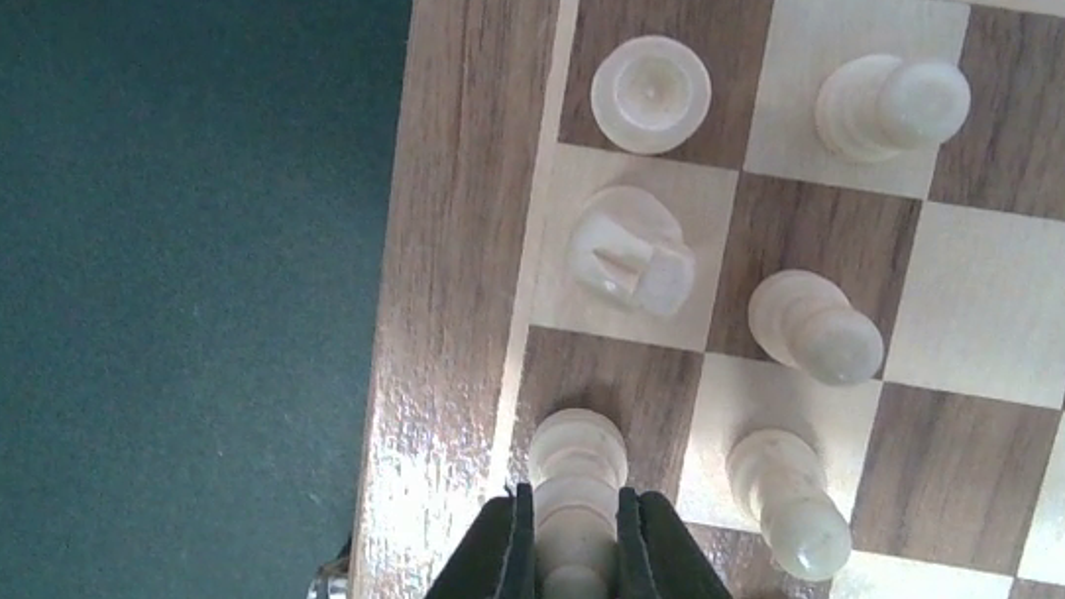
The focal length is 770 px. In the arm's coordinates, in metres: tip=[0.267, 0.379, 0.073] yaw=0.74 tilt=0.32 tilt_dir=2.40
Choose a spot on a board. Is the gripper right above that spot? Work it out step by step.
Board: pixel (1007, 466)
Spot straight below the gripper: (574, 534)
Gap right in the image ≈ 0.072 m
Gap up in the image ≈ -0.005 m (measured in the arm's xy plane; from this camera angle, the point appears above the landing spot)
Image right, in the arm's axes = (cos(yaw), sin(yaw)) = (cos(0.74), sin(0.74)) = (0.738, 0.674)
Image up, in the arm's axes = (-sin(yaw), cos(yaw)) = (-0.674, 0.738)
Move = gap right × image right + gap up × image up = 0.072 × (0.738, 0.674) + (-0.005) × (-0.674, 0.738) = (0.057, 0.045) m
Target = tip + move = (0.267, 0.379) + (0.057, 0.045) = (0.324, 0.424) m
Distance to move = √(0.057² + 0.045²) = 0.073 m
Lined up (within 0.02 m)? 0.073 ≥ 0.02, so no
